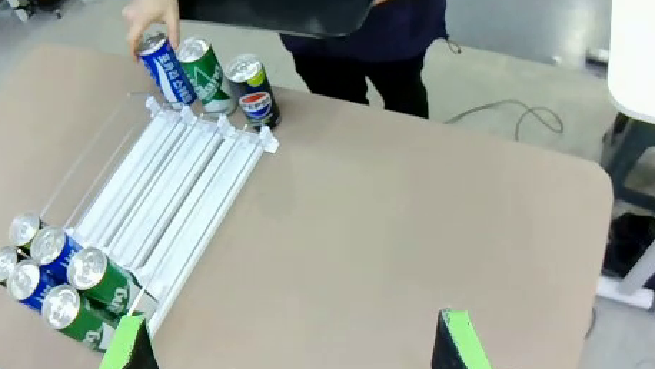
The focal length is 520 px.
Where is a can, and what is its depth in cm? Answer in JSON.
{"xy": [245, 72], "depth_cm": 69.2}
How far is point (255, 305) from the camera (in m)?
0.618
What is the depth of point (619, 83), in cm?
69.4
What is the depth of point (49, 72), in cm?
100.7
